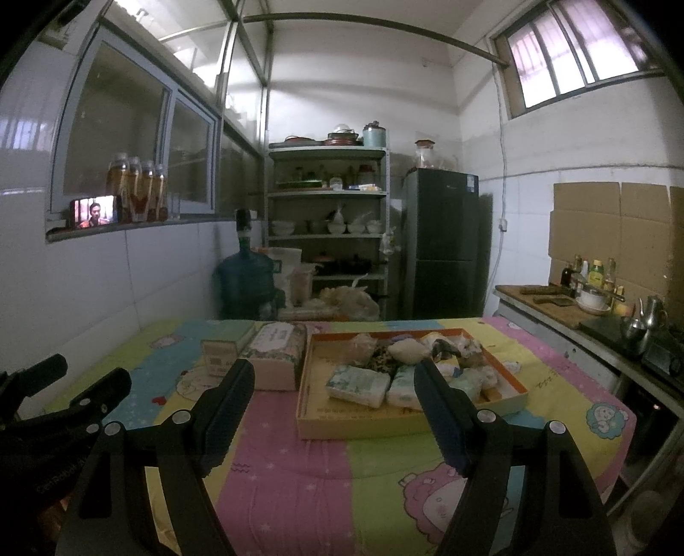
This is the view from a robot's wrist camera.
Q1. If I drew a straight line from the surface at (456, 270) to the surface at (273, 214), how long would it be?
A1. 1.663 metres

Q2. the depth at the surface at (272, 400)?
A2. 0.336 metres

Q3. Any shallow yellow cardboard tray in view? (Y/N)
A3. Y

